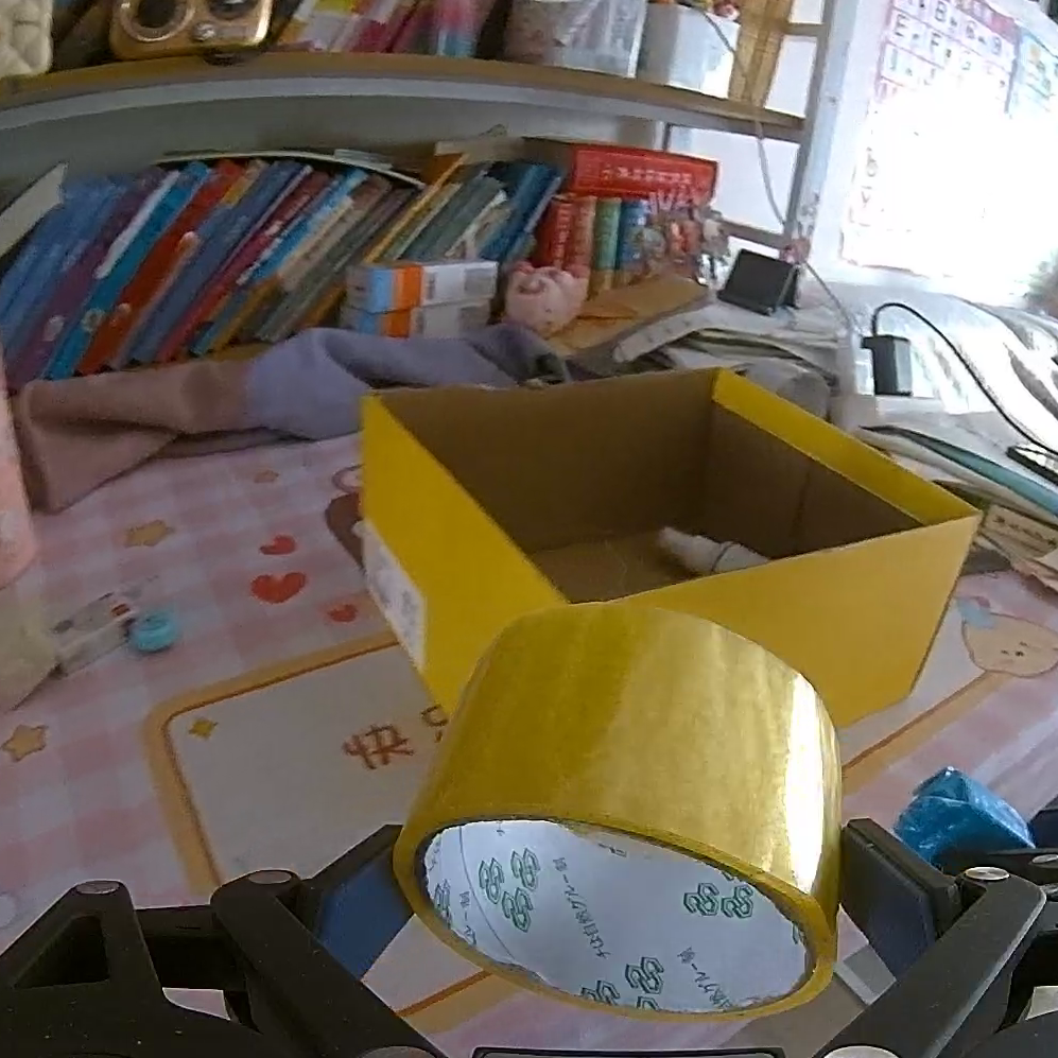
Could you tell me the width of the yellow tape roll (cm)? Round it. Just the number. 7
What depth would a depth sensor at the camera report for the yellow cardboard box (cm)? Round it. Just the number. 30
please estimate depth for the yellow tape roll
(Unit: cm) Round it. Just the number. 11
